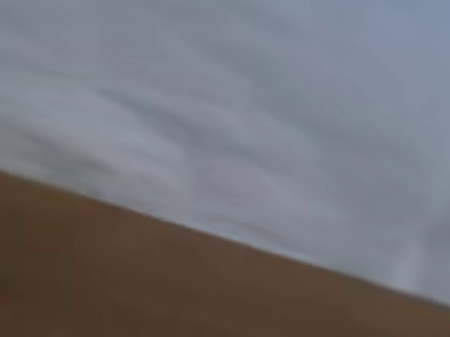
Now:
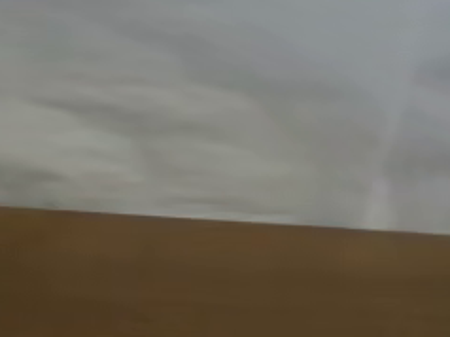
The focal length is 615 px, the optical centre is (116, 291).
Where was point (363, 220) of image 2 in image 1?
[390, 279]
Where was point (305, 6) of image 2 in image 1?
[387, 63]
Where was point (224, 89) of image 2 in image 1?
[288, 124]
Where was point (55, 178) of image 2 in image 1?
[105, 171]
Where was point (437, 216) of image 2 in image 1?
out of view
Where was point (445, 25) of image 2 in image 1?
out of view
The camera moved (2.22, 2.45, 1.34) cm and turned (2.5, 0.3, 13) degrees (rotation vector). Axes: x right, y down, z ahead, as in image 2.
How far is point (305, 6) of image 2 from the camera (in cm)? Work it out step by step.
Match in image 1: (387, 63)
Lens distortion: small
Without the rotation = (387, 63) rotated by (-2.5, -0.3, -13) degrees = (325, 40)
Shift in y = 40 - 6 = 34 px
Pixels from centre = 40 - 291 = -251 px
Depth = (focal length · move down - pixels from centre · move ahead) / shift = (615 · 2.45 - (-251) · 1.34) / 34 = (1506.75 - (-336.34)) / 34 = 1843.09 / 34 = 54.2 cm
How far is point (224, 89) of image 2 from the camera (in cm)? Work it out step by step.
Match in image 1: (288, 124)
Lens distortion: small
Without the rotation = (288, 124) rotated by (-2.5, -0.3, -13) degrees = (244, 119)
Shift in y = 119 - 89 = 30 px
Pixels from centre = 119 - 291 = -172 px
Depth = (focal length · move down - pixels from centre · move ahead) / shift = (615 · 2.45 - (-172) · 1.34) / 30 = (1506.75 - (-230.48)) / 30 = 1737.23 / 30 = 57.9 cm
